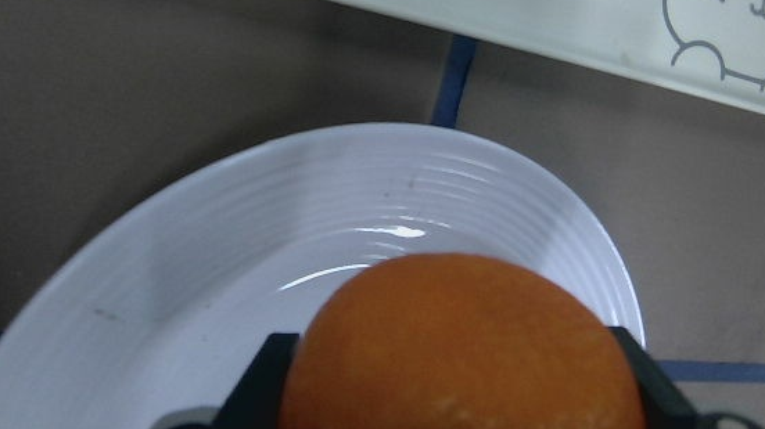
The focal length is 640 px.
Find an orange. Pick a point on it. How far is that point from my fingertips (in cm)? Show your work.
Where the fingertips would meet: at (440, 355), depth ~ 16.0 cm
Orange: at (462, 359), depth ~ 13.2 cm
Ahead = object depth - fingertip depth = 13.2 - 16.0 = -2.8 cm
Right of the fingertips ~ 0.2 cm
Down from the fingertips ~ -1.0 cm
Distance = sqrt(ahead**2 + right**2 + down**2) = sqrt((-2.8)**2 + 0.2**2 + (-1.0)**2) = 3.0 cm
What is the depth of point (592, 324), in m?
0.146
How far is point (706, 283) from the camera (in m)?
0.275
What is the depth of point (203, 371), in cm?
18.5
